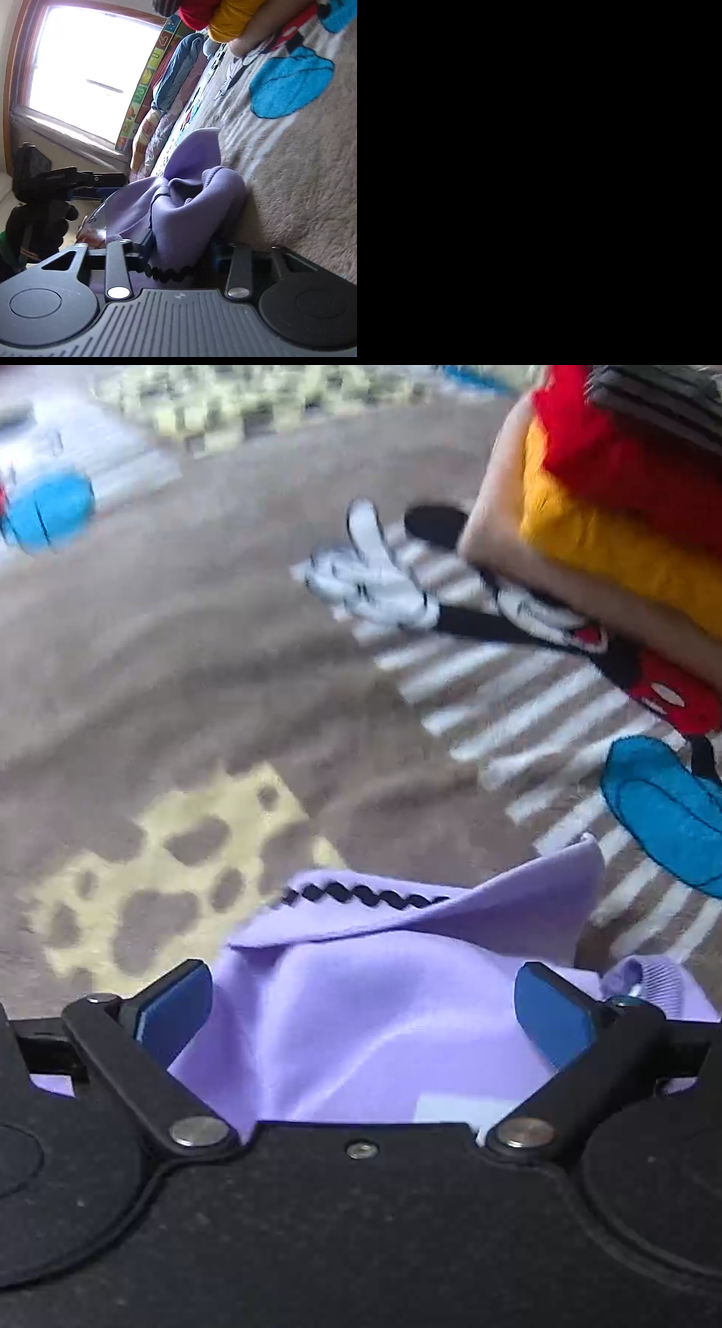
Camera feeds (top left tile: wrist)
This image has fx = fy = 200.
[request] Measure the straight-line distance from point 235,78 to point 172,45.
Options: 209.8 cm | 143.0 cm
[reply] 143.0 cm
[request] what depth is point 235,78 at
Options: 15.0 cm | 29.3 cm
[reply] 29.3 cm
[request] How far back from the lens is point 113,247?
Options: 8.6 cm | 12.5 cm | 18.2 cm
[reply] 8.6 cm
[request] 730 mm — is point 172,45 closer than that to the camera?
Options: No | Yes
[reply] No
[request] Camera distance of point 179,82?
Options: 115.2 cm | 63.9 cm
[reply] 115.2 cm
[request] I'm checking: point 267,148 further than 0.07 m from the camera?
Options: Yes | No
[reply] Yes
